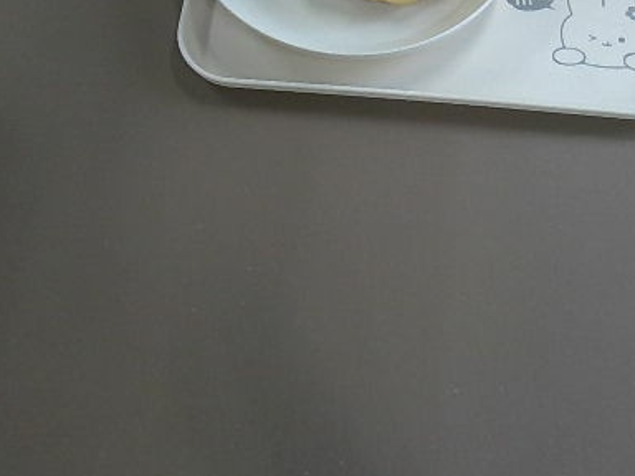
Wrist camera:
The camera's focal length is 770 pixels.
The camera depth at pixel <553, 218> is four hundred three millimetres.
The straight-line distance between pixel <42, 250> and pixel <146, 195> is fifty-nine millimetres.
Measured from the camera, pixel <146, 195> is four hundred twenty-four millimetres away.
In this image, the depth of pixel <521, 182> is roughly four hundred eleven millimetres.
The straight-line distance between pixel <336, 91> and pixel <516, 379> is one hundred eighty-two millimetres.
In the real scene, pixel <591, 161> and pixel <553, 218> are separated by forty-two millimetres, point to point.
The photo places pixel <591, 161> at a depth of four hundred twelve millimetres.
